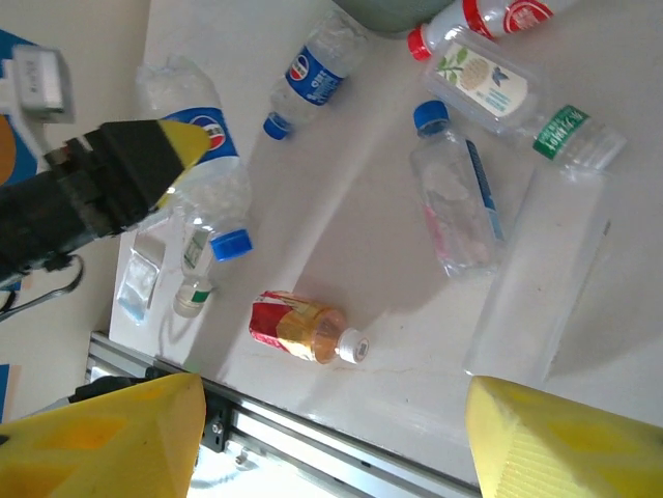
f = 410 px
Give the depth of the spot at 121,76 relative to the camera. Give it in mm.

788mm

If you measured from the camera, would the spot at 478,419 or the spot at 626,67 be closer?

the spot at 478,419

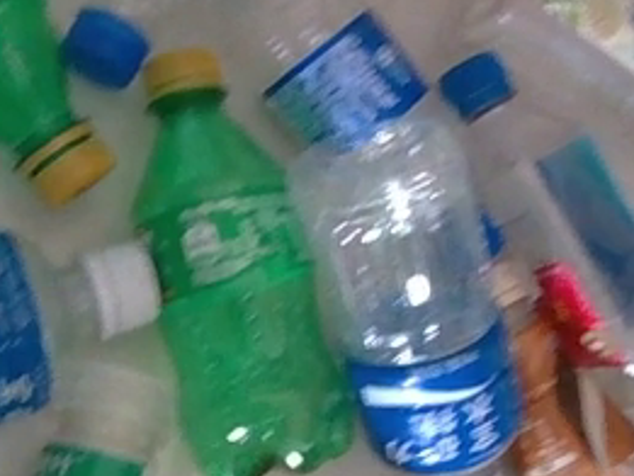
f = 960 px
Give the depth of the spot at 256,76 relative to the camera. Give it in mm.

378mm

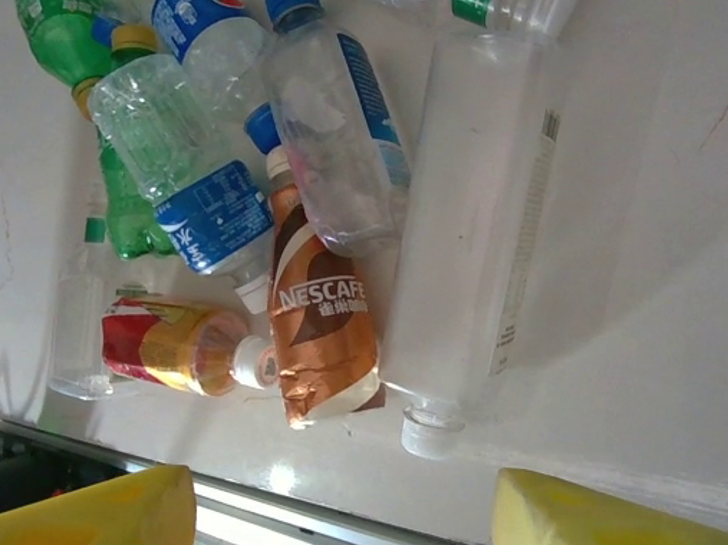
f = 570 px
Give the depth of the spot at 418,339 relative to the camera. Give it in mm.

272mm

